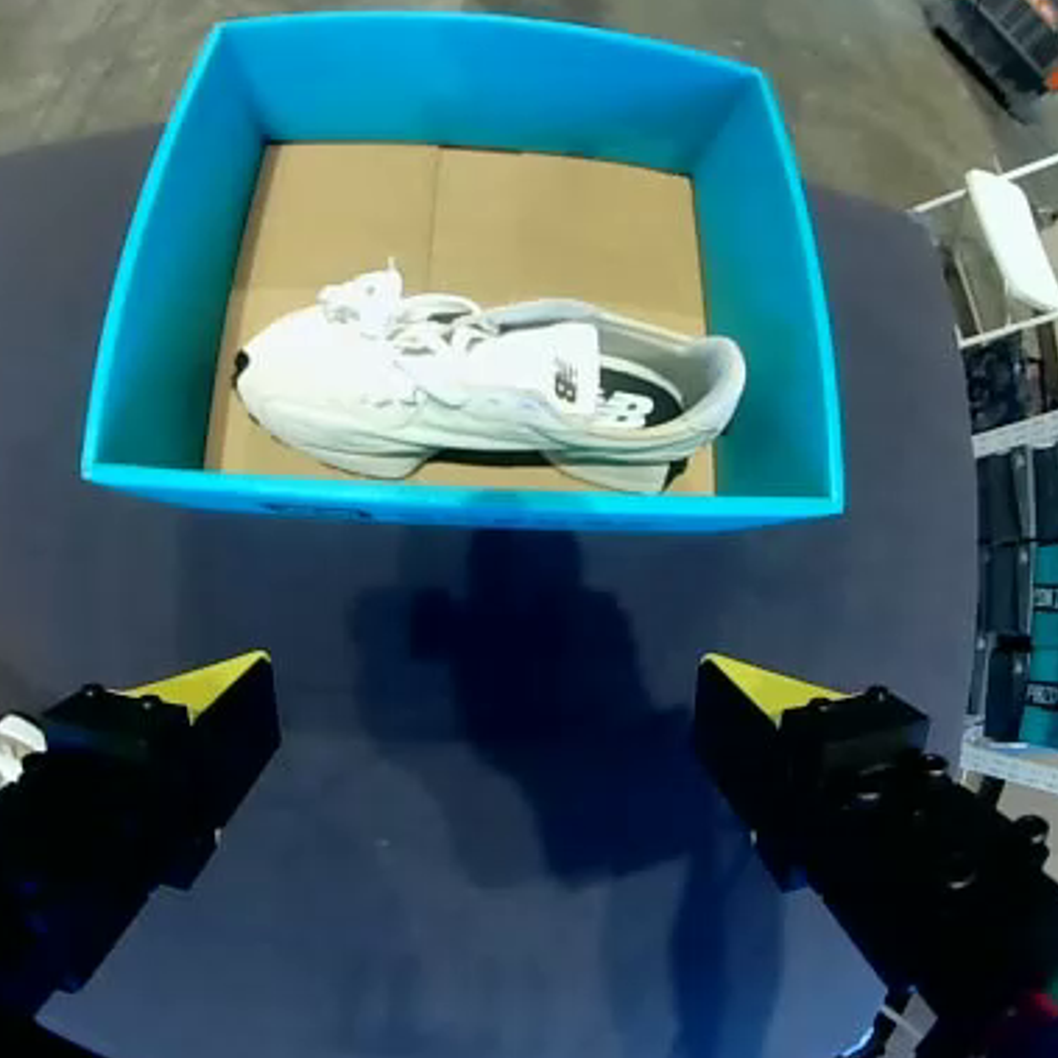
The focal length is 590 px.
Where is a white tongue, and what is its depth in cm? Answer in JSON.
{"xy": [551, 358], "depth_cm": 29.3}
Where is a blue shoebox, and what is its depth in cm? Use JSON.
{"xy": [445, 79], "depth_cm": 34.8}
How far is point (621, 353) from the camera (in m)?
0.348
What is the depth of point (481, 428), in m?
0.298
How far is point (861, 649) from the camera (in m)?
0.389
